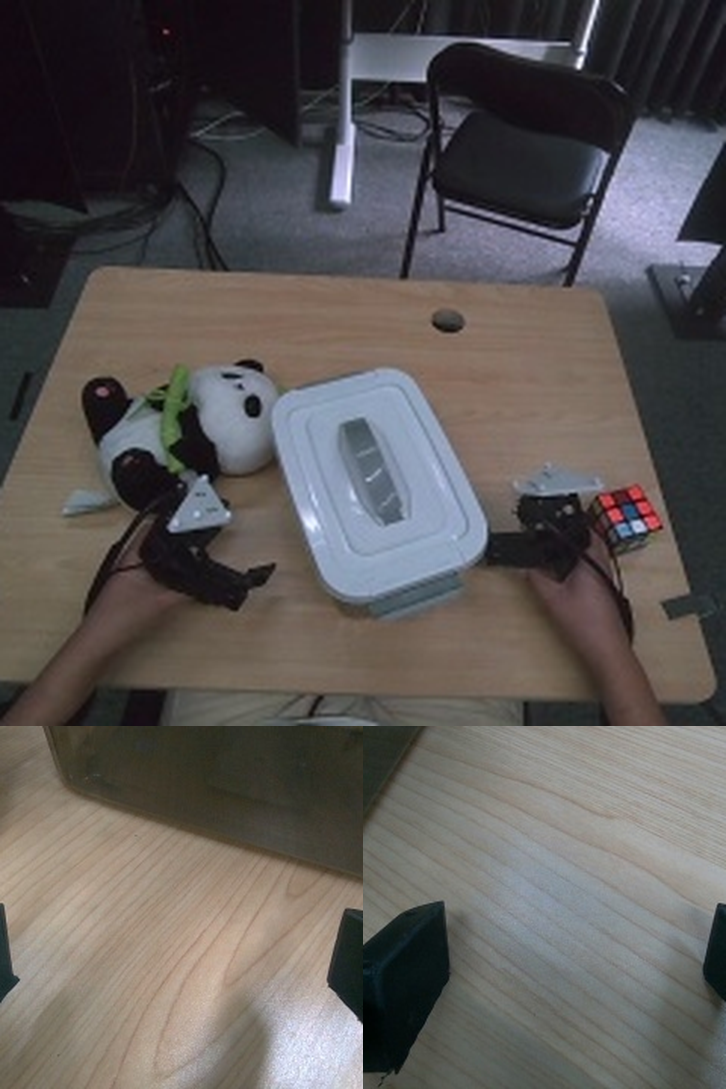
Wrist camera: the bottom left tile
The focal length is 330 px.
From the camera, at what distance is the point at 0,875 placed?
0.427 feet

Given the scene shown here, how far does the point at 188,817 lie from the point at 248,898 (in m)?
0.045

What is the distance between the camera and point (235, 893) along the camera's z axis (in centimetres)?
14.3

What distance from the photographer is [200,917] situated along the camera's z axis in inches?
5.30

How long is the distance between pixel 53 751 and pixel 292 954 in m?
0.133

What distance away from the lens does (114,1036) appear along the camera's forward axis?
10.7cm

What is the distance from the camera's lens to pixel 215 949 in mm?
129

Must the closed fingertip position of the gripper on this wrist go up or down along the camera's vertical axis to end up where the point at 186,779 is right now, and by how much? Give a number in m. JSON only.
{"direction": "up", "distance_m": 0.053}

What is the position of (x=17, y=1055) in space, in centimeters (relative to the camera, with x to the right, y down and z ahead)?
(-5.3, 4.8, 9.9)

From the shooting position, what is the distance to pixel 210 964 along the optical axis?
126mm

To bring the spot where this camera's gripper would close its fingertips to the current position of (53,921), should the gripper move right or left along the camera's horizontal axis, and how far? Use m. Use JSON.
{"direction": "left", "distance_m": 0.045}

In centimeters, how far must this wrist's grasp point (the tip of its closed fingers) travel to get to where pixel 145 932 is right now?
2.0

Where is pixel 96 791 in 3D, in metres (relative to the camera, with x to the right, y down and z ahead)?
(-0.040, -0.054, 0.149)

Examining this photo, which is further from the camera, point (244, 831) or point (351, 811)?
point (244, 831)

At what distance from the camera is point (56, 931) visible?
0.122m

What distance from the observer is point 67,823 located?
0.489ft

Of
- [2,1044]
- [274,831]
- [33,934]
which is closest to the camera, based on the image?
[2,1044]

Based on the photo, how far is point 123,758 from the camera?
13.0 cm

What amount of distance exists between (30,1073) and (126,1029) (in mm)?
33

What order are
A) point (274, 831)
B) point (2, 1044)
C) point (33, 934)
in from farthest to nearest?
point (274, 831), point (33, 934), point (2, 1044)

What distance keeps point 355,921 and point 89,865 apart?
0.101 metres

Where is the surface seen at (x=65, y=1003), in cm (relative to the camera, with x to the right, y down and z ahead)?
(-4.0, 3.3, 10.9)

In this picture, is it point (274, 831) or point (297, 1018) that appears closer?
point (297, 1018)

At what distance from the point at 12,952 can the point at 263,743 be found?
0.113 meters

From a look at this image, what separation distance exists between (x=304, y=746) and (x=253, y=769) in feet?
0.058

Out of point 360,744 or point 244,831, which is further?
point 244,831

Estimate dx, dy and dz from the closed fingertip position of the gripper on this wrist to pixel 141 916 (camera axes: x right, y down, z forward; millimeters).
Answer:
(-12, 1, 19)
